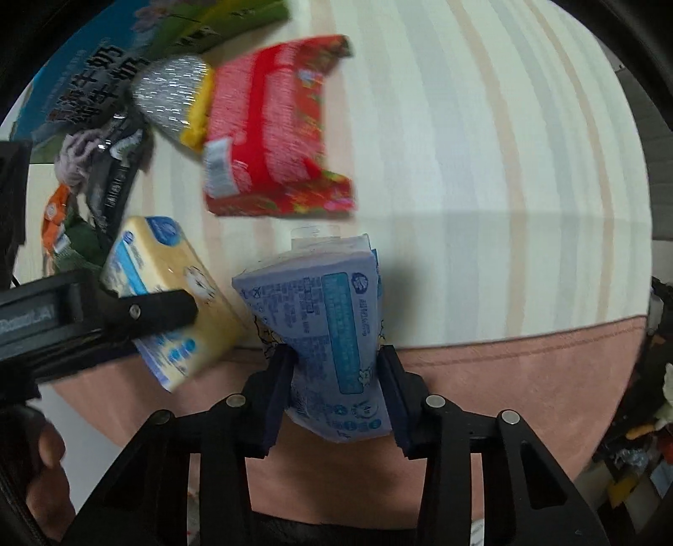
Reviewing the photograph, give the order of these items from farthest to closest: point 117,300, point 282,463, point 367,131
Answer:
1. point 282,463
2. point 367,131
3. point 117,300

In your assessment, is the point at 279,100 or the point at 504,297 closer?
the point at 279,100

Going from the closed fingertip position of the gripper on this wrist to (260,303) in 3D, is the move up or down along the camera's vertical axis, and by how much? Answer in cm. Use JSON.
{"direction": "up", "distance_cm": 3.1}

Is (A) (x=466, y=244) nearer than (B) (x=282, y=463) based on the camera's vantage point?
Yes

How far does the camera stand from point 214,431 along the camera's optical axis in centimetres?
5.5

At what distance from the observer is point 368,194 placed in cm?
9.5

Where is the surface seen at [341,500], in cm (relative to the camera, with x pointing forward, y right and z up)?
(14.2, 0.4, -15.6)

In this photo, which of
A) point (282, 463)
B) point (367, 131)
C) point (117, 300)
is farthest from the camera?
point (282, 463)

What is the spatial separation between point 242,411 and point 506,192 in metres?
0.126

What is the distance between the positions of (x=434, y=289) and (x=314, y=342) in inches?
2.03

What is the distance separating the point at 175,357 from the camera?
0.098m

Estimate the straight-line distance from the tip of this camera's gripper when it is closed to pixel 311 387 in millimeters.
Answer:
33

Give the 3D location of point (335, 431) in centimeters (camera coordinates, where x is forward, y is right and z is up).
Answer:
(10.5, 0.0, -6.5)

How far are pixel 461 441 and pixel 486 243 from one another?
0.076 meters

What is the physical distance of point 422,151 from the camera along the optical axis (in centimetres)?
8.9

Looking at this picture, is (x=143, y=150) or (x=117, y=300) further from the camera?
(x=143, y=150)

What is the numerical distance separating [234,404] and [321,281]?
0.047 metres

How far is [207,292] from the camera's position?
111mm

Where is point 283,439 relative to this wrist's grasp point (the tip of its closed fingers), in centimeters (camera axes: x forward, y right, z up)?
(0.5, -3.3, -5.4)

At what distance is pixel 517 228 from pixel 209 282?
142 mm

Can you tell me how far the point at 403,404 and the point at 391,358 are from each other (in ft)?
0.077

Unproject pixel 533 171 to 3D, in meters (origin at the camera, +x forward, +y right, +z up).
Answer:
(0.082, 0.087, 0.051)

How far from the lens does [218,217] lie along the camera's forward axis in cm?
10.7

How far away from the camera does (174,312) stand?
3.45 inches

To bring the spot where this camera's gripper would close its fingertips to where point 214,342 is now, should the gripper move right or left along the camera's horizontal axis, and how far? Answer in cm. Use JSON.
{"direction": "left", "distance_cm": 5.6}

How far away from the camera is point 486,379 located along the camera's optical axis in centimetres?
10.5

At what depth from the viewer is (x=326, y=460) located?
0.440 feet
